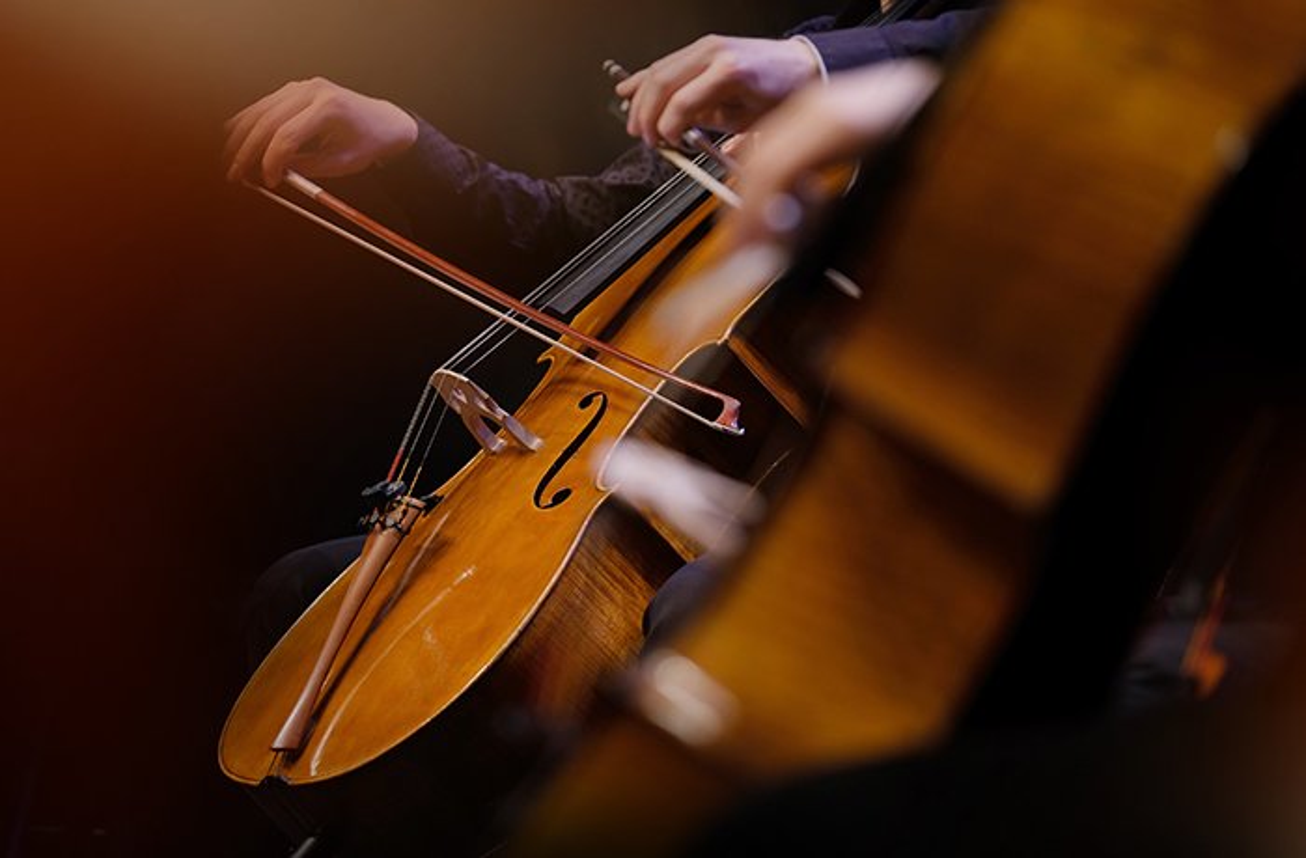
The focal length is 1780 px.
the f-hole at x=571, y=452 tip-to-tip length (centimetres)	13
